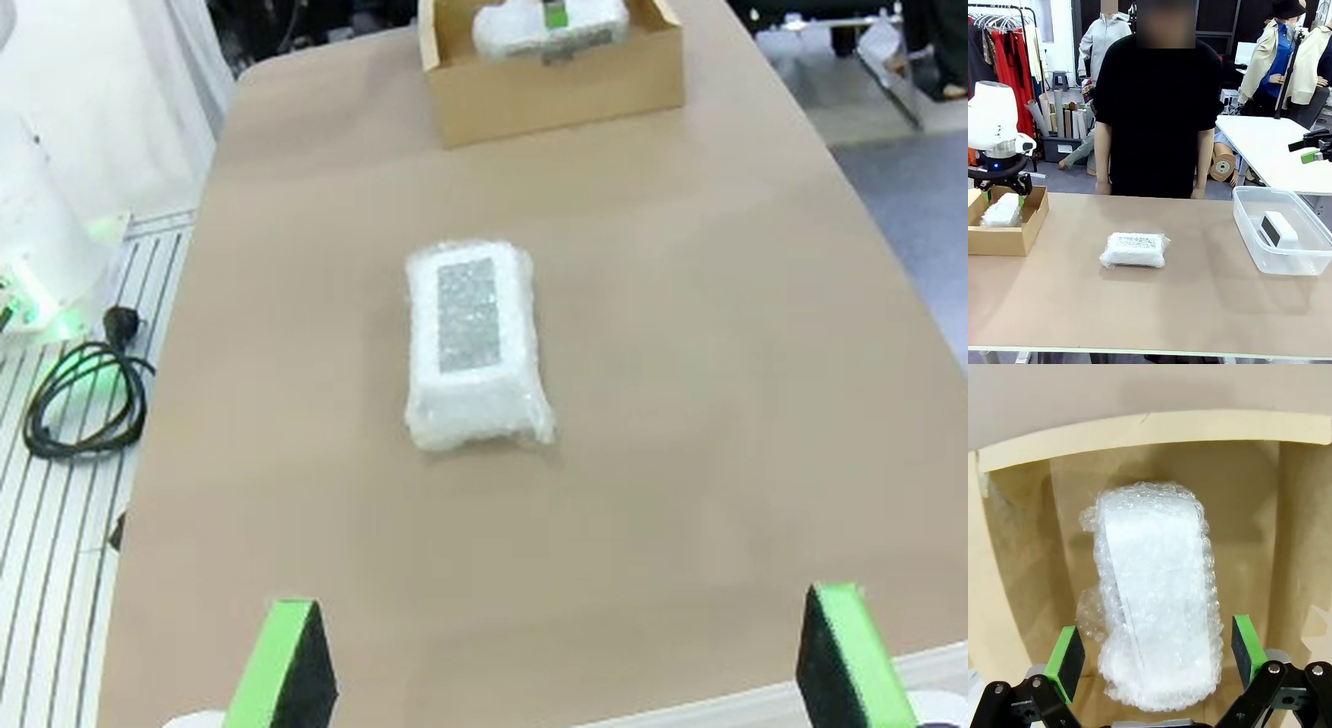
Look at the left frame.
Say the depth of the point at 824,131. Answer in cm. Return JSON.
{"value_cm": 229}
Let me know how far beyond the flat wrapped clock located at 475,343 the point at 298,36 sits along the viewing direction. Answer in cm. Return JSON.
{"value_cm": 235}
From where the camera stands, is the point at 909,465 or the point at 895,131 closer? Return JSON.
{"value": "point at 909,465"}
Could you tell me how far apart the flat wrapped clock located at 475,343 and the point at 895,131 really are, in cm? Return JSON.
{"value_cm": 213}
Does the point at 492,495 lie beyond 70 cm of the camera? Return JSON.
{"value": false}
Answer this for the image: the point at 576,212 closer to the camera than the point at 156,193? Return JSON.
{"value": true}
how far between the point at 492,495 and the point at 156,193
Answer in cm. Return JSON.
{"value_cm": 182}
